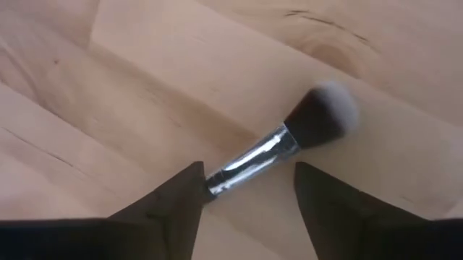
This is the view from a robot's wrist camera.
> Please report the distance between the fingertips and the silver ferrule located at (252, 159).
10 mm
